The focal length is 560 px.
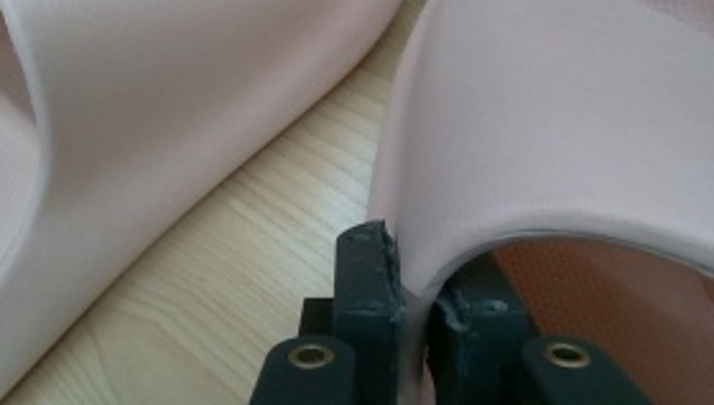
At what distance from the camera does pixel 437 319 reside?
0.272 feet

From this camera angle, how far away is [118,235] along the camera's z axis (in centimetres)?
15.7

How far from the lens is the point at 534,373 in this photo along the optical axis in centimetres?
6.7

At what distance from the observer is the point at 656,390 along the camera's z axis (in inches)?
4.70

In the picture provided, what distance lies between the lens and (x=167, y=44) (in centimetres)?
13.7

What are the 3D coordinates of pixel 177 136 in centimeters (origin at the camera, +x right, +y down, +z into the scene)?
(-4.9, -1.8, 15.4)

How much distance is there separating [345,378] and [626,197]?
0.156ft

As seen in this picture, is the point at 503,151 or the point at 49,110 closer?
the point at 503,151

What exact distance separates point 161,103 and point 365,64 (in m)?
0.074

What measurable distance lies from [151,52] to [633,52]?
10.9 cm

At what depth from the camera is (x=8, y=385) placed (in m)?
0.155

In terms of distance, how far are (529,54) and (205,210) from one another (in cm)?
10.9

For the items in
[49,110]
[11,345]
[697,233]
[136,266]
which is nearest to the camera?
[697,233]

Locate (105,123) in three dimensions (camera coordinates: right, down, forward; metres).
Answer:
(-0.061, -0.019, 0.137)

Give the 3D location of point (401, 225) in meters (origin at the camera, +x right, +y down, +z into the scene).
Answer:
(0.008, 0.004, 0.096)

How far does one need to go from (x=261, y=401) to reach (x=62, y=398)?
124 mm

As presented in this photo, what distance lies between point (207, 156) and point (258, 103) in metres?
0.022

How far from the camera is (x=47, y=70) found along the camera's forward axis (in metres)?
0.121

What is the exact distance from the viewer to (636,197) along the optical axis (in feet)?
0.260

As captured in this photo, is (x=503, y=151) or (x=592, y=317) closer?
(x=503, y=151)

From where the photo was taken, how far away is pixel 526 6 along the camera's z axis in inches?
5.30

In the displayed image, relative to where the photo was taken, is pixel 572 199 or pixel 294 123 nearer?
pixel 572 199

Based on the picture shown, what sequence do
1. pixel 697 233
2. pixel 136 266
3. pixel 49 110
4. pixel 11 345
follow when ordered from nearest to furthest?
1. pixel 697 233
2. pixel 49 110
3. pixel 11 345
4. pixel 136 266
